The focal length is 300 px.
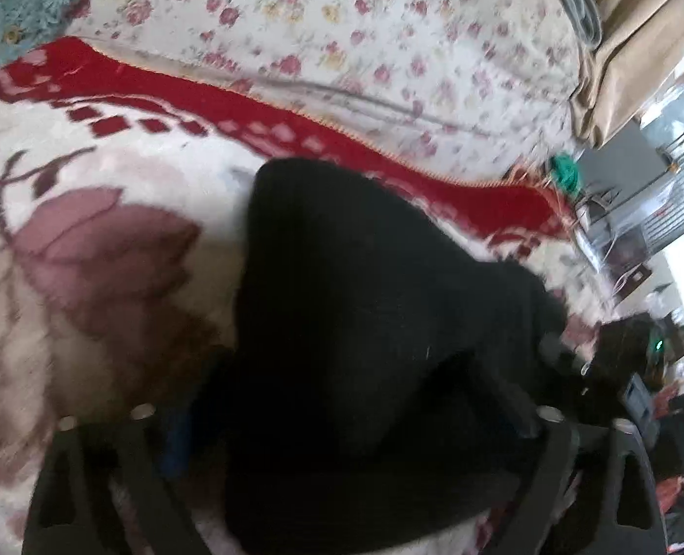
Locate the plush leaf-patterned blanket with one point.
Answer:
[81, 256]

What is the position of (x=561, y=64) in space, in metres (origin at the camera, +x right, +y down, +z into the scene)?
(0.466, -0.453, 0.387)

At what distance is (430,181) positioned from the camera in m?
0.436

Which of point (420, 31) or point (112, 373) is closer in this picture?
point (112, 373)

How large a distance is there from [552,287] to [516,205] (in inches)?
6.45

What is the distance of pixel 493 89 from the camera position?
0.418m

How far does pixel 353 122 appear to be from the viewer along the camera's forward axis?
0.347 m

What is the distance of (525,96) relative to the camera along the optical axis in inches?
18.01

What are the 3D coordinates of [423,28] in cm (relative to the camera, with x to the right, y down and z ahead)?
(11.5, -35.5, 30.8)

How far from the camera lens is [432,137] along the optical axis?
15.75 inches

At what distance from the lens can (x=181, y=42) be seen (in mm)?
202

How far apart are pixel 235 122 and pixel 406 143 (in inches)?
10.35

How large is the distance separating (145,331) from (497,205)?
54.4 centimetres

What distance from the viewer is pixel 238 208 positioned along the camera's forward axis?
0.529ft

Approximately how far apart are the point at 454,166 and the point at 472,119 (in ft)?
0.294

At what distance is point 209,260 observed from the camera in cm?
13.2

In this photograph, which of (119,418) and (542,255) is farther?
(542,255)

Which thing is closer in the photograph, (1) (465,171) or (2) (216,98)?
(2) (216,98)
